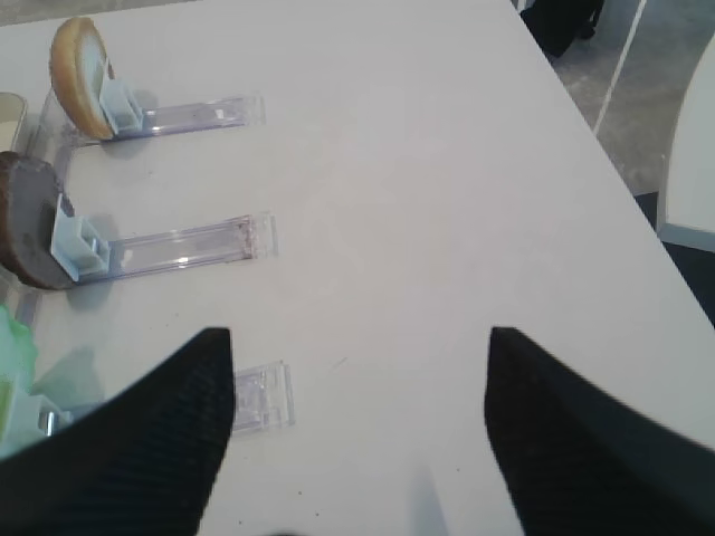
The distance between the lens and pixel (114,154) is 46.6 cm.
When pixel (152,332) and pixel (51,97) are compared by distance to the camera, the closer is pixel (152,332).
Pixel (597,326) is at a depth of 34.8 cm.
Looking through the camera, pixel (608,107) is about 167.8 cm away.
